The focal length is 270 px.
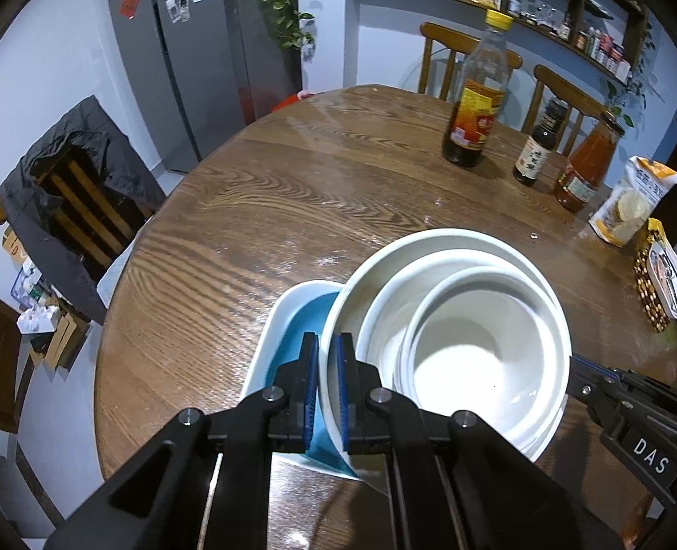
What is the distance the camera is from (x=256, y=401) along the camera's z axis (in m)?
0.074

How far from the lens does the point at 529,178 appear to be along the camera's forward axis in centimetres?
34.1

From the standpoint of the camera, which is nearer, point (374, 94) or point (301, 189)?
point (301, 189)

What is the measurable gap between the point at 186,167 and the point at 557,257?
71.59 inches

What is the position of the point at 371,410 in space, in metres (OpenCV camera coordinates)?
(0.010, 0.041, 0.075)

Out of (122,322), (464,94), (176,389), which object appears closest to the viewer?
(176,389)

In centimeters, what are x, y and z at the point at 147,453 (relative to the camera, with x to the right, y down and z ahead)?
(-5.0, 4.7, 4.6)

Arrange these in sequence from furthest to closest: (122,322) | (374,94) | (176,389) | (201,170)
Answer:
(374,94)
(201,170)
(122,322)
(176,389)

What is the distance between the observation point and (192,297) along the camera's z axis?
247 millimetres

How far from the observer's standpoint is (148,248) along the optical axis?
277mm

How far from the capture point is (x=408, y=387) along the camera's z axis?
102mm

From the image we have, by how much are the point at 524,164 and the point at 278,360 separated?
0.436 m

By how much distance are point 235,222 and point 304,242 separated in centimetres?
8.9

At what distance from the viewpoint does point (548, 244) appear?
29.4 cm

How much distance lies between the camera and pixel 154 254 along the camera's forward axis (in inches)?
10.71

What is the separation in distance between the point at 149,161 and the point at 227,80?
0.995 m

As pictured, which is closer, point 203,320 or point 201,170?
point 203,320

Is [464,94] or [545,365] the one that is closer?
[545,365]

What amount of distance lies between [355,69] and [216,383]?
4.991 ft

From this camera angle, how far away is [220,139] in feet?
3.732

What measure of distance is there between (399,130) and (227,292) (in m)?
0.368

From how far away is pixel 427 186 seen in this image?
0.335m

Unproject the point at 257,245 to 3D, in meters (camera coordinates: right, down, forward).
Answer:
(-0.086, -0.032, 0.280)
